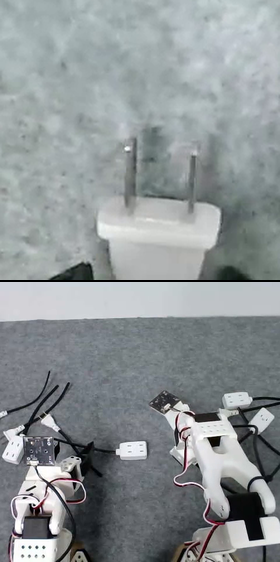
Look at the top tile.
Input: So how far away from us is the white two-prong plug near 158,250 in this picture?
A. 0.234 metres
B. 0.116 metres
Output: B. 0.116 metres
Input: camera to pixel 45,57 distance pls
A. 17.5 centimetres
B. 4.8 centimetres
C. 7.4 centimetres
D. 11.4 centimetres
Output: D. 11.4 centimetres
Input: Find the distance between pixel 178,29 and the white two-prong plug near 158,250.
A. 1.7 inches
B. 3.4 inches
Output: A. 1.7 inches
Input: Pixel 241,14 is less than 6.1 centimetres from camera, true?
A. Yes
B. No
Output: B. No
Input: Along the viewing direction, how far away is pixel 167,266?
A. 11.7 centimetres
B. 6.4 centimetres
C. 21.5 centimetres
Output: A. 11.7 centimetres
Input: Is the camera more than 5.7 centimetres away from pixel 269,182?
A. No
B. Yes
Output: B. Yes
